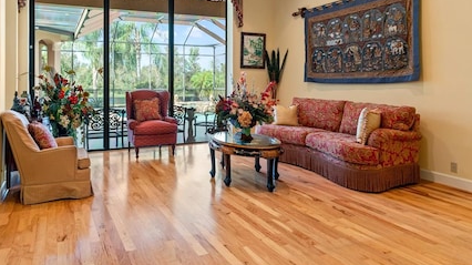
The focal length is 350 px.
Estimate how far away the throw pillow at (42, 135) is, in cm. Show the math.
Opposite edges: (32, 121), (51, 148)
True size: about 34.4 cm
Size in pixels = sqrt((51 - 32)^2 + (148 - 121)^2) = 33 px
Depth = focal length * true size / size in pixels = 350 * 34.4 / 33 = 364.8 cm
